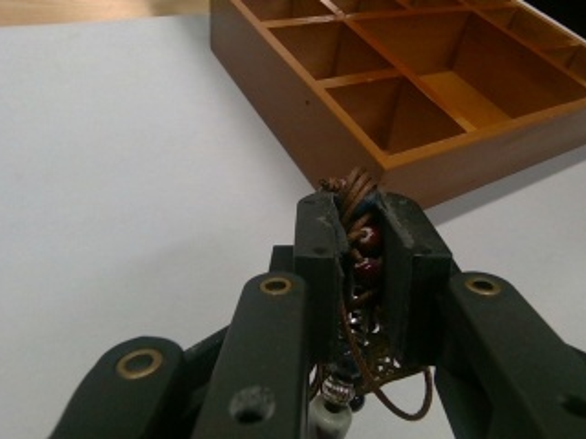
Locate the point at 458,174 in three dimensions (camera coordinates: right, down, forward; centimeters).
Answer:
(9.1, -2.5, 21.4)

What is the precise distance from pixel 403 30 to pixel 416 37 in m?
0.017

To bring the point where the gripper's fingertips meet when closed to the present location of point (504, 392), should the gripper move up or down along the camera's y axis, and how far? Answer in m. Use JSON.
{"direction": "down", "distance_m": 0.017}

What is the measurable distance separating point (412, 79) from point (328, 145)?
0.068m

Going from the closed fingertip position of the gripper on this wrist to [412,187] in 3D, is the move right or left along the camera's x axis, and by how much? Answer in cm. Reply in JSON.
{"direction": "right", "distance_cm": 4.4}

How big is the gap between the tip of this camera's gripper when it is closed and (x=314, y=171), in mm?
113

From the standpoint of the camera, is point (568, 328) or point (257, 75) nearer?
point (568, 328)

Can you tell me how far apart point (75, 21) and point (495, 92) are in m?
0.337

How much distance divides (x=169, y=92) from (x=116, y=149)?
6.3 cm

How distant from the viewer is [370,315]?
91 mm

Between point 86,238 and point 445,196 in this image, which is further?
point 445,196

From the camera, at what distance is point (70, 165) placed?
0.211 meters

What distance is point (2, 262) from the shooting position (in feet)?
0.564

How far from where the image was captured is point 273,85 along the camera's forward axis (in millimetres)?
231

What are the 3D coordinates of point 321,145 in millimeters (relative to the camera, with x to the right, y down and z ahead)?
(15, -39, 206)

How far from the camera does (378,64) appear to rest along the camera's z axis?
238 mm

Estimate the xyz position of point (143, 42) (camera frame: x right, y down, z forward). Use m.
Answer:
(-0.111, -0.132, 0.299)

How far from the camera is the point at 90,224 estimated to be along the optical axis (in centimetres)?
19.0

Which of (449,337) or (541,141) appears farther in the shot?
(541,141)

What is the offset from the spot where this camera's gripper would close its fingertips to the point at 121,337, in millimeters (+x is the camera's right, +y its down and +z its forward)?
(-83, 40, 47)

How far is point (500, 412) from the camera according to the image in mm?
52

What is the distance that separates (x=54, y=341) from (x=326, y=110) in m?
0.151

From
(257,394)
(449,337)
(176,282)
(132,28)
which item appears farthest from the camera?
(132,28)

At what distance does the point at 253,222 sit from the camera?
0.205 meters

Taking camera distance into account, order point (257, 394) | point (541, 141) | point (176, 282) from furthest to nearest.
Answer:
point (541, 141) > point (176, 282) > point (257, 394)

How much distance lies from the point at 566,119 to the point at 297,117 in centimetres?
16.9

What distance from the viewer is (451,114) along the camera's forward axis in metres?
0.205
